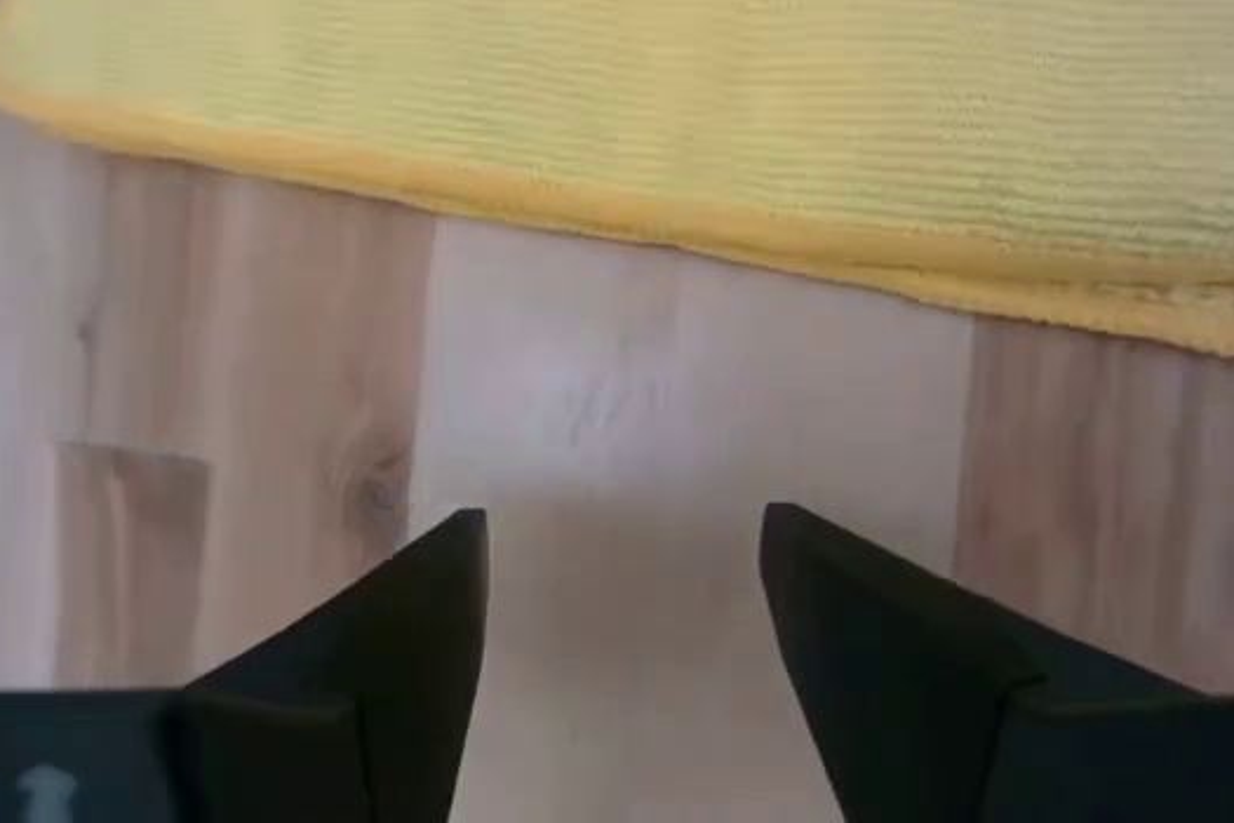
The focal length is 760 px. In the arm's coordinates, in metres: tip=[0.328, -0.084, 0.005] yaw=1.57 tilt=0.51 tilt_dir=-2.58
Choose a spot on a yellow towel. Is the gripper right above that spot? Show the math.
Yellow towel: pixel (995, 144)
Spot straight below the gripper: (636, 532)
Error right in the image: about 0.052 m
Error up in the image: about 0.054 m
Image right, in the arm's axes = (cos(yaw), sin(yaw)) = (cos(1.57), sin(1.57)) = (0.001, 1.000)
Image up, in the arm's axes = (-sin(yaw), cos(yaw)) = (-1.000, 0.001)
Move = error right * image right + error up * image up = 0.052 * (0.001, 1.000) + 0.054 * (-1.000, 0.001) = (-0.054, 0.052) m
Target = tip + move = (0.328, -0.084) + (-0.054, 0.052) = (0.274, -0.032) m
Length of the move = sqrt((-0.054)^2 + 0.052^2) = 0.075 m
Lined up (within 0.02 m)? 0.075 >= 0.02, so no
